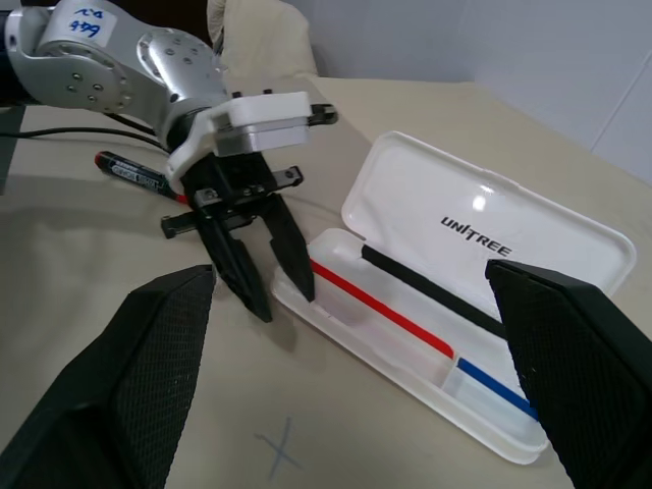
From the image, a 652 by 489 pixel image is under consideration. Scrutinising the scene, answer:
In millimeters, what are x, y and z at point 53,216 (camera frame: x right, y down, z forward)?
(-221, -22, 330)

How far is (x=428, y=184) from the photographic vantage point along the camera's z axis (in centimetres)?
29.8

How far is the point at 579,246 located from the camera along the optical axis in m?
0.252

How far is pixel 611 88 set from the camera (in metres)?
0.621

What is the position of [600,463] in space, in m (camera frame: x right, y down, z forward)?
(0.045, 0.035, 0.063)

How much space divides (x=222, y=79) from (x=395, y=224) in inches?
6.38

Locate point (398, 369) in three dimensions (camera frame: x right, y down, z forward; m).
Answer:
(0.049, 0.077, 0.243)

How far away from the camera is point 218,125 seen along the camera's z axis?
0.637ft

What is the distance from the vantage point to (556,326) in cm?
7.3

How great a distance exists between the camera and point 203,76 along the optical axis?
256 mm

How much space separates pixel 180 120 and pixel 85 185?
0.175 m

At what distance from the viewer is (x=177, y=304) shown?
3.10 inches

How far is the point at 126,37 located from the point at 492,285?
25.4 centimetres

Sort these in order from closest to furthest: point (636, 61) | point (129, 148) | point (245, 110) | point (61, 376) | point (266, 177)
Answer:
1. point (61, 376)
2. point (245, 110)
3. point (266, 177)
4. point (129, 148)
5. point (636, 61)

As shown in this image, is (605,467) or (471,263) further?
(471,263)

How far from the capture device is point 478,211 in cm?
28.2

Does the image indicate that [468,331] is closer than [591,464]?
No

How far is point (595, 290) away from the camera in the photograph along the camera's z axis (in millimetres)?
74

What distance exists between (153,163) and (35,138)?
0.420ft

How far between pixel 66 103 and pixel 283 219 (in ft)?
0.519

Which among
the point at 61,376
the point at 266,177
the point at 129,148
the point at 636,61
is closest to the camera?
the point at 61,376

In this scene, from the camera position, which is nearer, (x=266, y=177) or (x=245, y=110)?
(x=245, y=110)

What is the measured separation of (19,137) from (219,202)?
309mm
